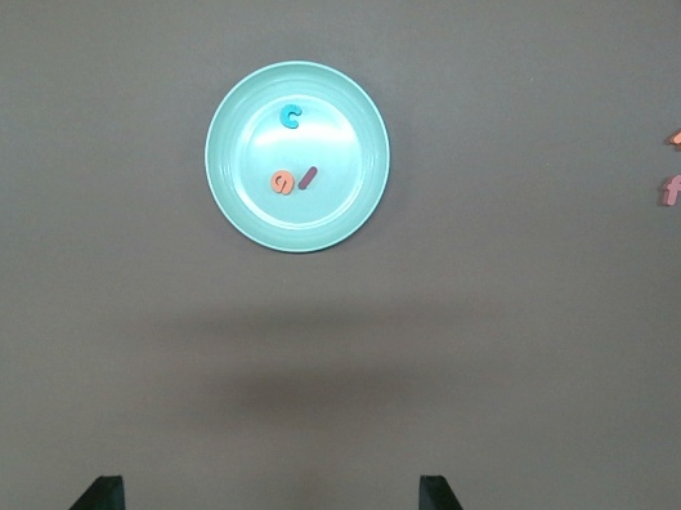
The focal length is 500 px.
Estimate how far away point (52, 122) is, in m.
0.553
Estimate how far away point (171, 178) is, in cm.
56.3
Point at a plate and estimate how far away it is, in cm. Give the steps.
Pixel: (296, 124)
Edge pixels: (231, 90), (364, 223)
Size in the image = sqrt((364 - 231)^2 + (223 - 90)^2) = 188 px
Actual size ≈ 19.8 cm
Depth = focal length * actual size / size in the image = 500 * 19.8 / 188 = 52.7 cm
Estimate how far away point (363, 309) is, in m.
0.589
